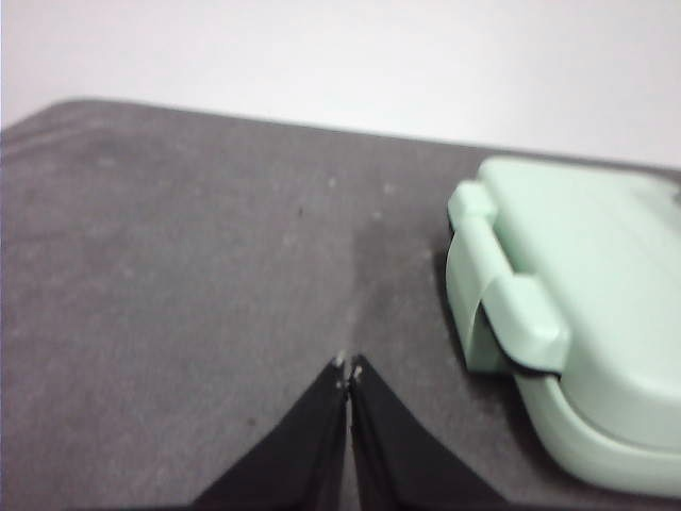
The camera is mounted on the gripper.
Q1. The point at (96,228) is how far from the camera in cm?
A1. 40.1

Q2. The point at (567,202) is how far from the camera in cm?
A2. 33.2

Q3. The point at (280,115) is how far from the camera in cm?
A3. 69.0

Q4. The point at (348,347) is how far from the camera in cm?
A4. 31.4

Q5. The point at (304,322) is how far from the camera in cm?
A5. 33.1

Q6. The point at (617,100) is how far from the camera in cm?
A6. 68.6

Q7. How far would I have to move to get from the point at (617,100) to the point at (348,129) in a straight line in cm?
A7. 38.2

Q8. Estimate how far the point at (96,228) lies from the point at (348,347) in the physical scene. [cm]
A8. 24.0

